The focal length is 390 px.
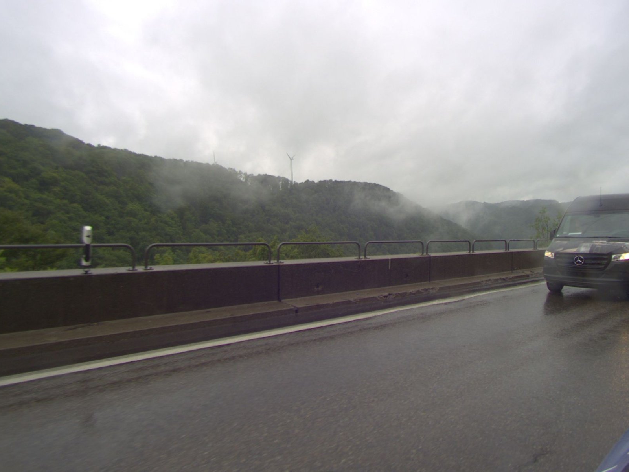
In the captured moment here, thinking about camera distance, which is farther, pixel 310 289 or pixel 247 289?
pixel 310 289

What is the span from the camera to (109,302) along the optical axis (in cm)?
597

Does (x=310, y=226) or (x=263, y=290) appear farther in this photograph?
(x=310, y=226)

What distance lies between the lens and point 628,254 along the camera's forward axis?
8519mm

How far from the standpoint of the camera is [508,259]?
13.6 metres

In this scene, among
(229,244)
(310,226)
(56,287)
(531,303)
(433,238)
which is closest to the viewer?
(56,287)

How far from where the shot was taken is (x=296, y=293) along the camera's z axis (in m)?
8.00

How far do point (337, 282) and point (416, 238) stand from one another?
3.09m

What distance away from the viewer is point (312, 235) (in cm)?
4816

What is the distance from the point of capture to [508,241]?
13.9m

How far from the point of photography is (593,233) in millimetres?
9429

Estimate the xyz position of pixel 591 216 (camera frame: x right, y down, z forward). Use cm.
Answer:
(791, -53, 1083)

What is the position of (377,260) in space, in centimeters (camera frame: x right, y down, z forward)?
(155, 59, 944)

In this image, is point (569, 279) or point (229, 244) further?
point (569, 279)

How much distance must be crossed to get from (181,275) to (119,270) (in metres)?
0.91

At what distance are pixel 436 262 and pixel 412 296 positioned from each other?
90.2 inches

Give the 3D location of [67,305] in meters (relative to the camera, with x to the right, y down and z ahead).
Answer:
(-3.47, 0.93, 5.66)

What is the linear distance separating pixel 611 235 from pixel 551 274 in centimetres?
154

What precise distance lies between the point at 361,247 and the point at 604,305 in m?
5.20

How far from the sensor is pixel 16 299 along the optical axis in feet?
17.3

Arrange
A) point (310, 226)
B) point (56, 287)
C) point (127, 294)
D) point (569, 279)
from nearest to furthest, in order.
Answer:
point (56, 287) → point (127, 294) → point (569, 279) → point (310, 226)

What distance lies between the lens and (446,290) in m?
9.93

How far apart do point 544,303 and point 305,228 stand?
42844mm
